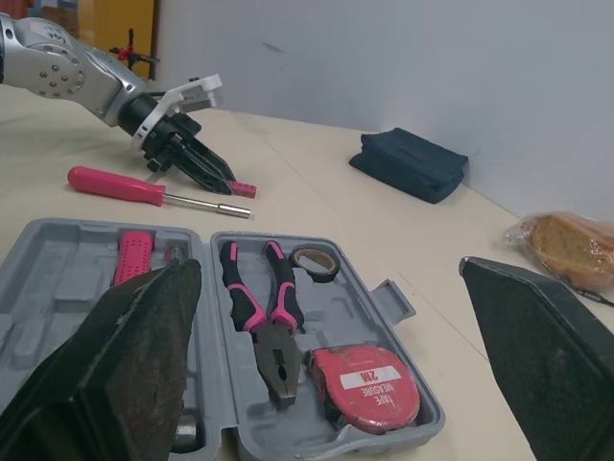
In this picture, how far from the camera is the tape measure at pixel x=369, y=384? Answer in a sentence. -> The tape measure at pixel x=369, y=384 lies at roughly 22.0 centimetres from the camera.
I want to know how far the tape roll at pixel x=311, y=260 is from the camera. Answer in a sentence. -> The distance from the camera to the tape roll at pixel x=311, y=260 comes out to 34.0 centimetres.
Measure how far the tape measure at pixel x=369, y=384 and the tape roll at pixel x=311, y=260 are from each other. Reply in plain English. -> Straight-line distance, the tape measure at pixel x=369, y=384 to the tape roll at pixel x=311, y=260: 14.0 centimetres.
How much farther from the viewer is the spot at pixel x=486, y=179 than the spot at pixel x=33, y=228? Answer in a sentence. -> Along the optical axis, the spot at pixel x=486, y=179 is offset behind the spot at pixel x=33, y=228 by 49.4 centimetres.
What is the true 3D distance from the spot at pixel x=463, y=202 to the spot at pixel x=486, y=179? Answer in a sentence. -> Going straight from the spot at pixel x=463, y=202 to the spot at pixel x=486, y=179 covers 12.1 centimetres.
